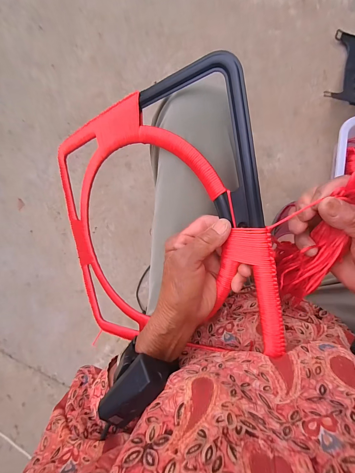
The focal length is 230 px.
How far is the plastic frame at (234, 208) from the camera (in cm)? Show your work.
Edge pixels: (216, 51), (267, 356)
Real size ≈ 41.9 cm
Apparent size = sqrt((267 - 216)^2 + (356 - 51)^2) = 309 px
Distance = focal length * real size / apparent size = 230 * 41.9 / 309 = 31.2 cm
